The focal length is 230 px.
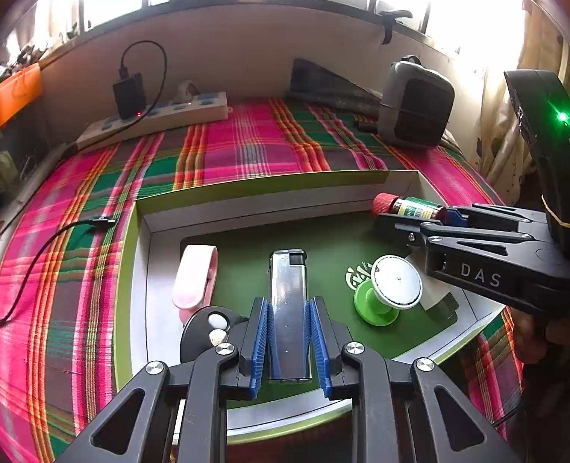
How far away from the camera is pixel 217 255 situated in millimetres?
141

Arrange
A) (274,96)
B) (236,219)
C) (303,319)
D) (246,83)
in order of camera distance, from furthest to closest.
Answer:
(274,96) > (246,83) > (236,219) > (303,319)

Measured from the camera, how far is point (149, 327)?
11.3cm

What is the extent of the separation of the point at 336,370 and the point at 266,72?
439mm

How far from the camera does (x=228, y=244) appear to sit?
0.157 metres

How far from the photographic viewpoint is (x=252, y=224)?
0.175 meters

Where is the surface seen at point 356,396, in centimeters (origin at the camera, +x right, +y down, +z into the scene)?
(2.3, 5.1, 5.7)

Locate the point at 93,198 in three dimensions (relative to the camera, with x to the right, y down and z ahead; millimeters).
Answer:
(-204, -39, 183)

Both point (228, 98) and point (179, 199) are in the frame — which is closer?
point (179, 199)

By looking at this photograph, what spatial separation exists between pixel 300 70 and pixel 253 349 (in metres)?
0.431

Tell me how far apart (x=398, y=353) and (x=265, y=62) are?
17.54 inches

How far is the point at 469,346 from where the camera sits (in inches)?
4.59

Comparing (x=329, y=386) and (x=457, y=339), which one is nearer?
(x=329, y=386)

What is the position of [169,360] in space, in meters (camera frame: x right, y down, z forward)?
(-0.065, 0.071, 0.103)

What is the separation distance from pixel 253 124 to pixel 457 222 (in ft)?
0.885

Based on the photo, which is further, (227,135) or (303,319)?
(227,135)

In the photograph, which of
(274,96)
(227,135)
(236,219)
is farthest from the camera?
(274,96)

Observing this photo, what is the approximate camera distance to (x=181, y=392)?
5.8 centimetres

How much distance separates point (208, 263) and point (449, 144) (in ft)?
1.552

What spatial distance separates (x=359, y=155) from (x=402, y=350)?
216 millimetres

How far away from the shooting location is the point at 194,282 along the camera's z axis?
112 millimetres

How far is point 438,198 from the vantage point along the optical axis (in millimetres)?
168

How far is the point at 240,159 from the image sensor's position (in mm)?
227
